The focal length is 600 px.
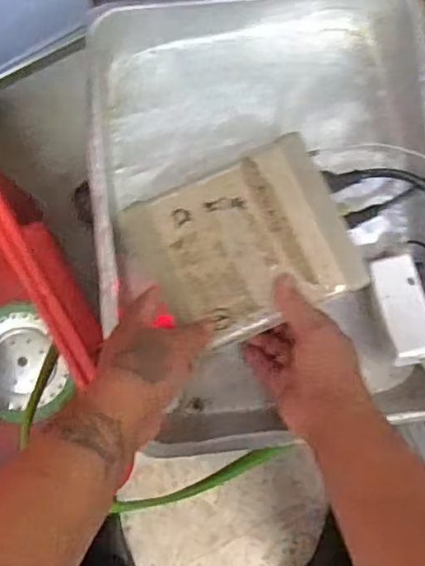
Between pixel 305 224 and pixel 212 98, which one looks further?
pixel 212 98

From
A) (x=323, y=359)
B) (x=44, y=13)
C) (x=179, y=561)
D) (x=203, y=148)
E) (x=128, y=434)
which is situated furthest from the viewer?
(x=179, y=561)

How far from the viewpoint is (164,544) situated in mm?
1030

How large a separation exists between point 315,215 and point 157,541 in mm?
728

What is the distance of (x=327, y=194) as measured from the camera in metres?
0.534

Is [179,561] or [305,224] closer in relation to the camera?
[305,224]

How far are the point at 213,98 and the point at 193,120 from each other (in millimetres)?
31

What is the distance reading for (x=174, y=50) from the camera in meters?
0.612

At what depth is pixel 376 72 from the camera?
0.614m

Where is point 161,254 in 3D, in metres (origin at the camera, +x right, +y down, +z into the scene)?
(-0.045, -0.025, 0.526)

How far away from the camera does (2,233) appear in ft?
2.131

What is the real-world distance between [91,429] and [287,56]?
0.430 metres

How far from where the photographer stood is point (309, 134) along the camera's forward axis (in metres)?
0.606

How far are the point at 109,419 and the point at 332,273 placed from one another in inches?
9.42

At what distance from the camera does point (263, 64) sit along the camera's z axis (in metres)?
0.615

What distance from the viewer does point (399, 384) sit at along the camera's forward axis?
0.608 m

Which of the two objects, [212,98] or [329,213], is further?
[212,98]

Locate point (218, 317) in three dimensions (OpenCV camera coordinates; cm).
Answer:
(0.4, 2.9, 52.4)

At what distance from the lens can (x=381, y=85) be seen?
2.020 ft

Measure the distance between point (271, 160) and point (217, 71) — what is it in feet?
0.465

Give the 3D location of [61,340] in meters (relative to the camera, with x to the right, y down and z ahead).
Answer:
(-0.167, 0.064, 0.655)

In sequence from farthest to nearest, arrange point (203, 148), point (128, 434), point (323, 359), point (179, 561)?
1. point (179, 561)
2. point (203, 148)
3. point (323, 359)
4. point (128, 434)

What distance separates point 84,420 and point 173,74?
1.247ft
